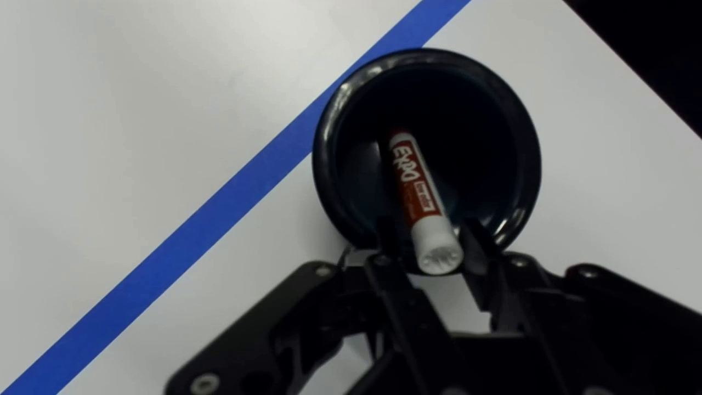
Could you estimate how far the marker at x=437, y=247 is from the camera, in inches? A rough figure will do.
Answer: 6 in
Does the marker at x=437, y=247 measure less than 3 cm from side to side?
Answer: Yes
